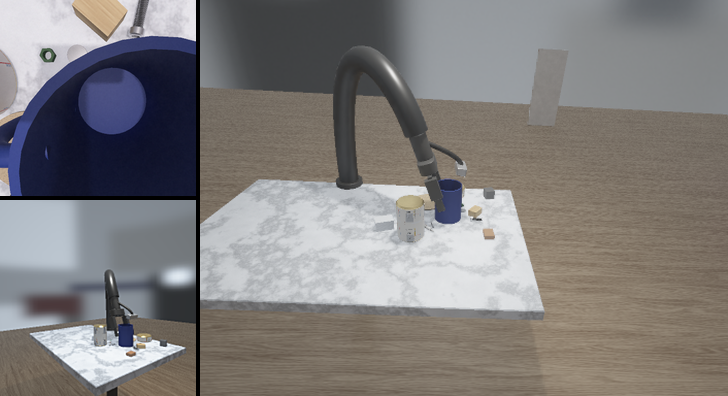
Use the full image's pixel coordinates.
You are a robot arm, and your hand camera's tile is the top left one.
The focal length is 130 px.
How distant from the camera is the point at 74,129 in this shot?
0.109 m

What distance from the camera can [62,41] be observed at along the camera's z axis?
13.6cm

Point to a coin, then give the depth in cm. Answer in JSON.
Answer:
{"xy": [76, 52], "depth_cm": 13.6}

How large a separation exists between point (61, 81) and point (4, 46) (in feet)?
0.470

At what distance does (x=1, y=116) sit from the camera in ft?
0.496

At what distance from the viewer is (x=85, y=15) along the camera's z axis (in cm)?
11.2

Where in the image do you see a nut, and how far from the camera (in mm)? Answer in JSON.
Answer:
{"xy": [44, 53], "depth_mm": 135}

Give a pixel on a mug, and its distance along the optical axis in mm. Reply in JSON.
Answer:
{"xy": [128, 126], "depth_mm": 148}

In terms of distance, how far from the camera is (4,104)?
13.0 cm

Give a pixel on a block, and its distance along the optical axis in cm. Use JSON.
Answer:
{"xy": [100, 15], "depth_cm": 11.2}

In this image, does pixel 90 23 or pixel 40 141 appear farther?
pixel 90 23

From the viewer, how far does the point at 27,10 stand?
0.131m

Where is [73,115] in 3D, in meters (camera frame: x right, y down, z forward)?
(-0.021, 0.015, 0.115)

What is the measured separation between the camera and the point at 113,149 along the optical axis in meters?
0.120

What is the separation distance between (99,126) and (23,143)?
0.382 feet

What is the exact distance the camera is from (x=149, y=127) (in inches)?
4.72

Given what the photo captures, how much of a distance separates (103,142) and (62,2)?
0.470 feet

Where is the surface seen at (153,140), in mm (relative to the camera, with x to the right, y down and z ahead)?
(46, 35, 104)

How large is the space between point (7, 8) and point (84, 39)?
0.257ft

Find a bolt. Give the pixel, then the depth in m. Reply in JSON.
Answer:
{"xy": [139, 19], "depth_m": 0.120}
